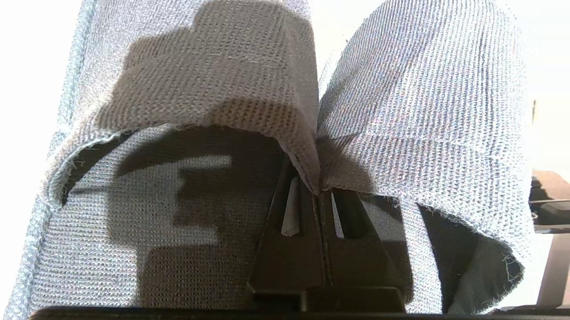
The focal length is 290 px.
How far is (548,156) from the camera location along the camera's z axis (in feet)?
1.703
